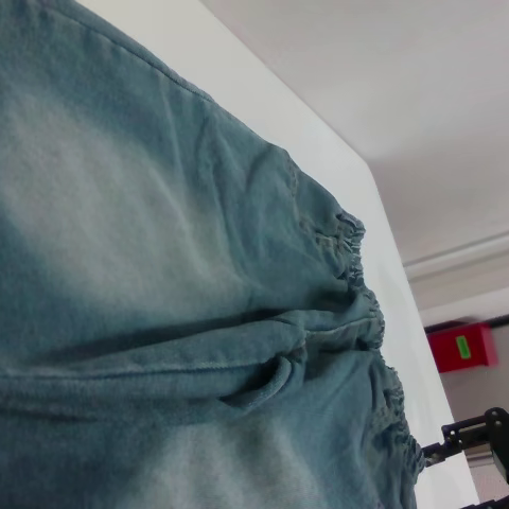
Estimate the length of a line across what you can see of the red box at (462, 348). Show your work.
Actual size ≈ 14.9 cm
Endpoints: (458, 327), (466, 367)
Apparent size = √((466 − 458)² + (367 − 327)²) = 41 px
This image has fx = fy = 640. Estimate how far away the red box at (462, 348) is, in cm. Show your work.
Distance from the camera = focal length × actual size ÷ apparent size = 640 × 14.9 ÷ 41 = 232.6 cm
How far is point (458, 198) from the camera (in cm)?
109.2
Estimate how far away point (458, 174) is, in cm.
98.4
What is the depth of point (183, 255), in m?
0.331
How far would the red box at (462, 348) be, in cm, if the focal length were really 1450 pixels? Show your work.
Distance from the camera = focal length × actual size ÷ apparent size = 1450 × 14.9 ÷ 41 = 527.0 cm
